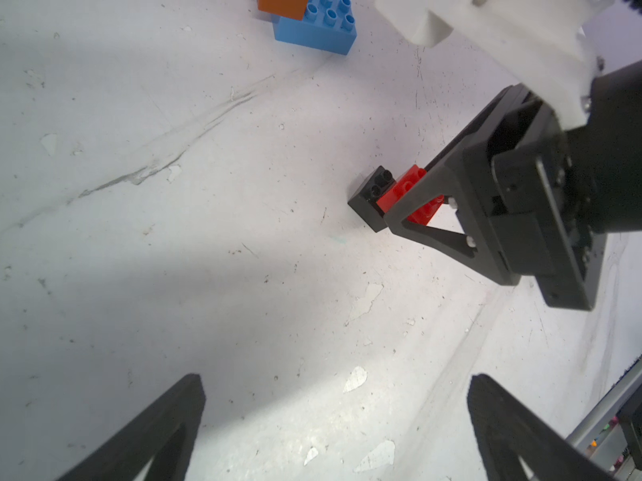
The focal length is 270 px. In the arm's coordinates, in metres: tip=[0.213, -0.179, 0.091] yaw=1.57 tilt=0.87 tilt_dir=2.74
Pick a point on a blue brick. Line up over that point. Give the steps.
Blue brick: at (314, 35)
Going straight down, the gripper lands at: (288, 365)
Offset right in the picture ≈ 0.004 m
Offset up in the picture ≈ 0.224 m
Picture right, in the arm's axes = (cos(yaw), sin(yaw)) = (cos(1.57), sin(1.57)) = (0.001, 1.000)
Picture up, in the arm's axes = (-sin(yaw), cos(yaw)) = (-1.000, 0.001)
Move = offset right * picture right + offset up * picture up = 0.004 * (0.001, 1.000) + 0.224 * (-1.000, 0.001) = (-0.224, 0.004) m
New position = tip + move = (0.213, -0.179) + (-0.224, 0.004) = (-0.011, -0.175) m
Distance to move = sqrt((-0.224)^2 + 0.004^2) = 0.224 m
Already lined up (within 0.02 m)? 0.224 >= 0.02, so no
